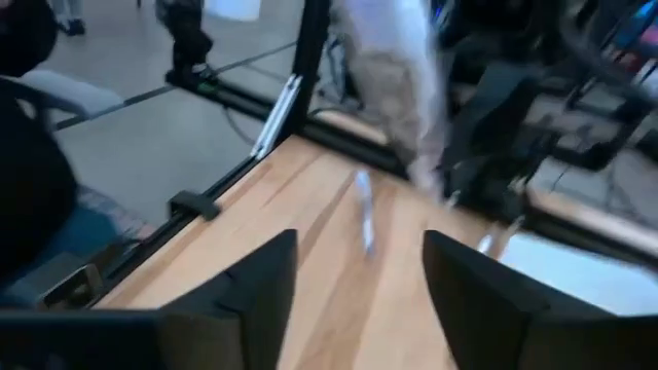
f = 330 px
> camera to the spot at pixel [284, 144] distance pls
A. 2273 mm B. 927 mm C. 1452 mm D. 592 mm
D
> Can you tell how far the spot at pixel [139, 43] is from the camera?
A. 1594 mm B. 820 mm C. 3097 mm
C
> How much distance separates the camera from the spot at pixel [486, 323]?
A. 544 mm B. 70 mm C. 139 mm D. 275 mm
B
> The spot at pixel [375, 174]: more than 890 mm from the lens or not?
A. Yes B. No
B
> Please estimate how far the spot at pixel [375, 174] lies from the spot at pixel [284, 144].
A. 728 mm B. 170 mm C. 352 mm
B
